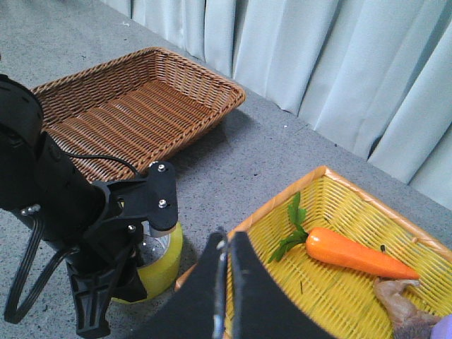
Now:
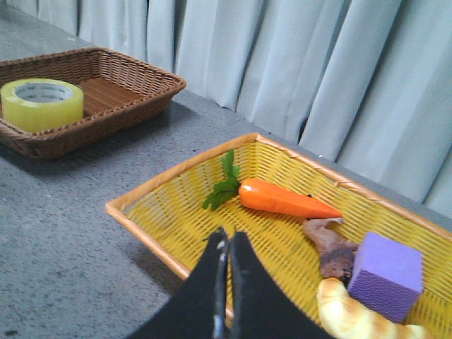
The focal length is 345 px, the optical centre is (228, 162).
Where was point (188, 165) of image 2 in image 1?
[254, 219]
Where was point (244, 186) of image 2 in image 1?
[311, 237]
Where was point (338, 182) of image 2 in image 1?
[417, 238]
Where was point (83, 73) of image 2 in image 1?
[140, 77]
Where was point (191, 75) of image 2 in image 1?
[250, 73]
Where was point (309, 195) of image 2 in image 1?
[382, 247]
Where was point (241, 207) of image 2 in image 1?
[306, 255]
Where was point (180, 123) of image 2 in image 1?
[240, 137]
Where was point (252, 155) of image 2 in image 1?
[319, 191]
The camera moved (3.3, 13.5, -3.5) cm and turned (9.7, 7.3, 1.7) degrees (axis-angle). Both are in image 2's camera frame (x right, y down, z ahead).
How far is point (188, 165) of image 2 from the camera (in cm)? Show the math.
Same point in image 1: (254, 219)
Lens distortion: small
With the camera's turn undone = (254, 219) rotated by (-9.7, -7.3, -1.7) degrees = (213, 281)
Parallax in y = 281 - 165 = 116 px
Pixels from centre = 281 - 162 = 119 px
Depth = (focal length * move down - pixels from centre * move ahead) / parallax = (345 * 13.5 - 119 * (-3.5)) / 116 = (4657.5 - (-416.5)) / 116 = 5074 / 116 = 43.7 cm
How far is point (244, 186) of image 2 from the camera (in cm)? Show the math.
Same point in image 1: (311, 237)
Lens distortion: small
With the camera's turn undone = (311, 237) rotated by (-9.7, -7.3, -1.7) degrees = (272, 297)
Parallax in y = 297 - 186 = 111 px
Pixels from centre = 297 - 162 = 135 px
Depth = (focal length * move down - pixels from centre * move ahead) / parallax = (345 * 13.5 - 135 * (-3.5)) / 111 = (4657.5 - (-472.5)) / 111 = 5130 / 111 = 46.2 cm
